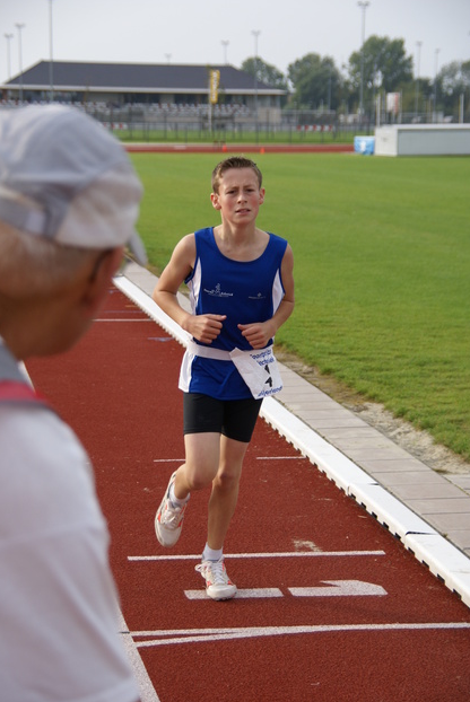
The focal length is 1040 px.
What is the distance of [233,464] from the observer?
5109 mm

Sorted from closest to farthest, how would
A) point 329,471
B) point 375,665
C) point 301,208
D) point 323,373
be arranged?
point 375,665 → point 329,471 → point 323,373 → point 301,208

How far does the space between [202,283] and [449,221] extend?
19.9 m

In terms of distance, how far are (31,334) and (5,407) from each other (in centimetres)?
23

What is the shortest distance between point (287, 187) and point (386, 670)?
97.4 ft

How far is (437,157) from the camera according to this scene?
53758 mm

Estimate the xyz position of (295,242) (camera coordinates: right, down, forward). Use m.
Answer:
(1.18, -2.13, 20.29)

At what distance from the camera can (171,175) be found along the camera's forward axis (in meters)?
38.8

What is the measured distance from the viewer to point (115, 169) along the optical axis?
4.59 ft

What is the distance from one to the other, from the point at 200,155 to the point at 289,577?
52.1m

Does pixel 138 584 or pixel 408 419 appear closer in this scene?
pixel 138 584

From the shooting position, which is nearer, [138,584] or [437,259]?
[138,584]

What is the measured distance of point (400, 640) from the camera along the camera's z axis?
4.67 metres

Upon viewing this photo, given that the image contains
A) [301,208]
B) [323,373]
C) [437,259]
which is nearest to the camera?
[323,373]

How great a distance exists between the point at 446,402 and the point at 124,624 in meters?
4.73

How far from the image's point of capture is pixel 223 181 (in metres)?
5.05

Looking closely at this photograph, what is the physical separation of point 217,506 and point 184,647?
0.82 meters

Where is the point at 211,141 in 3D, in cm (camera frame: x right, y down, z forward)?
(-170, -1538, 7613)

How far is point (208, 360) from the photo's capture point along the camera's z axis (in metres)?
5.07

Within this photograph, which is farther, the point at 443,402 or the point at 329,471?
the point at 443,402

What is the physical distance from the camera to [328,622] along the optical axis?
4847 mm

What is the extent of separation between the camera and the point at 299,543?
19.0 feet

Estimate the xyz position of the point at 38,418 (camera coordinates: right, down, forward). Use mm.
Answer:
(-238, 82, 1262)
